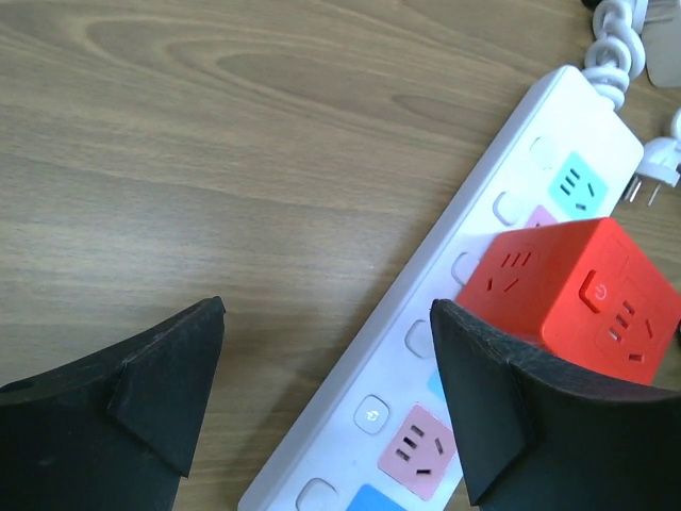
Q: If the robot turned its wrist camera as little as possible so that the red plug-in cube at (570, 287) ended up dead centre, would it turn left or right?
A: right
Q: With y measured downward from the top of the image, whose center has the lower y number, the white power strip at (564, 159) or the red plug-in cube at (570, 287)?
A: the white power strip
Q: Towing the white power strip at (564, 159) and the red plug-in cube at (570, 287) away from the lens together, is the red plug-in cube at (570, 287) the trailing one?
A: yes
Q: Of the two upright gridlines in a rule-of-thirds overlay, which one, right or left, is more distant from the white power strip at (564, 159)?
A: left
